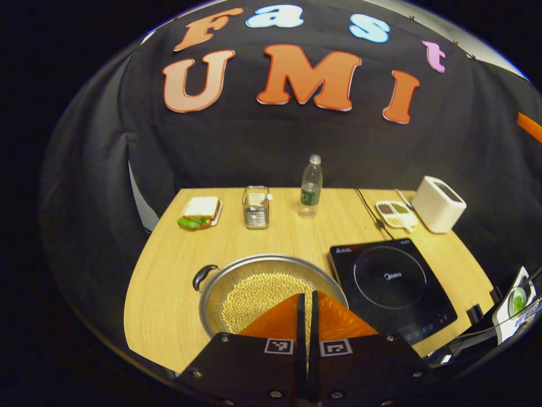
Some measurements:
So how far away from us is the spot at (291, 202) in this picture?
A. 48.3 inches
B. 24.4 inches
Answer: B. 24.4 inches
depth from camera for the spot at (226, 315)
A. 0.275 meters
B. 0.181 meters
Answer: A. 0.275 meters
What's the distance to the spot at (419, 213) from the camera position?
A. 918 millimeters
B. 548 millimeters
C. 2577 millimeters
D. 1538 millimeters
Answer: B. 548 millimeters
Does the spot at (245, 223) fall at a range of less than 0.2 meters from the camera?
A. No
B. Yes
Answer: A. No
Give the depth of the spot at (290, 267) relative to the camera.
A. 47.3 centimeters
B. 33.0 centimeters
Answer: B. 33.0 centimeters
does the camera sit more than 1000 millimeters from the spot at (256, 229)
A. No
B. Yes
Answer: A. No
